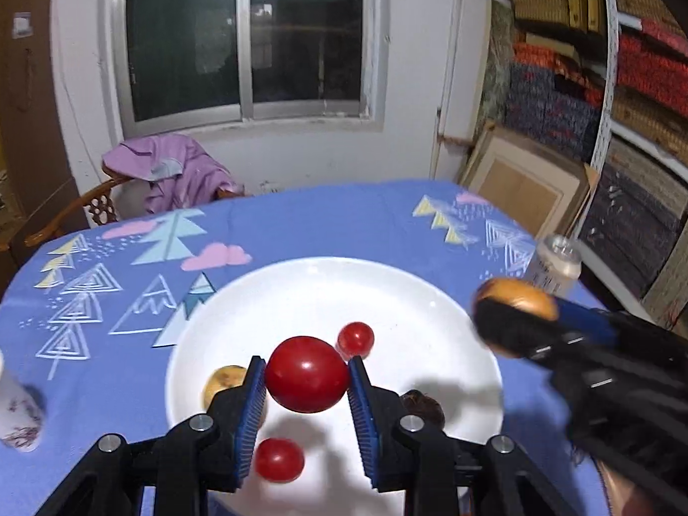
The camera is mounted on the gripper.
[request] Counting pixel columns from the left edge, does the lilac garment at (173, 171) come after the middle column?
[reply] no
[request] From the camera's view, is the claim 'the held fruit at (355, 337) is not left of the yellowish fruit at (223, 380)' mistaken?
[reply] no
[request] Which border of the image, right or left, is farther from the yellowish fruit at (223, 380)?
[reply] right
